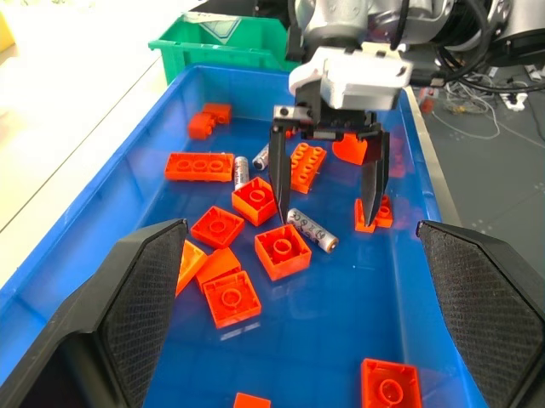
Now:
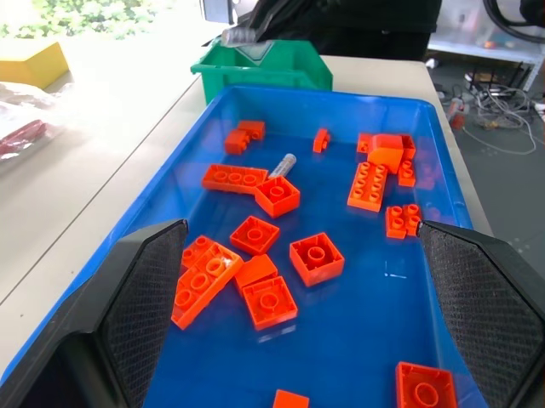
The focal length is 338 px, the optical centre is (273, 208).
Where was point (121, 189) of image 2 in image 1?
[73, 177]
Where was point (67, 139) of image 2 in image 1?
[13, 121]
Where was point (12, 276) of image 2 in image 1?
out of view
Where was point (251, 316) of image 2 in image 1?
[212, 314]
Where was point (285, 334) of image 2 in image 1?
[247, 332]
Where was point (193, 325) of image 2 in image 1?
hidden
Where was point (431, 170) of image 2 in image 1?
[401, 158]
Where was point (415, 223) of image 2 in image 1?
[385, 214]
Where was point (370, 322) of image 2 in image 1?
[337, 317]
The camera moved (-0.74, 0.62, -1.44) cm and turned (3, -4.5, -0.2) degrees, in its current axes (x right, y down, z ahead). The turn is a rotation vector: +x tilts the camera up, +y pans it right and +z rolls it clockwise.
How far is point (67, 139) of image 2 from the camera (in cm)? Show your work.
Same point in image 1: (13, 121)
Lens distortion: too large to triangulate
Estimated depth ≈ 42.4 cm
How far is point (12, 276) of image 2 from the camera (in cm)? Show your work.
Same point in image 1: out of view, so can't triangulate
Estimated depth ≈ 26.7 cm
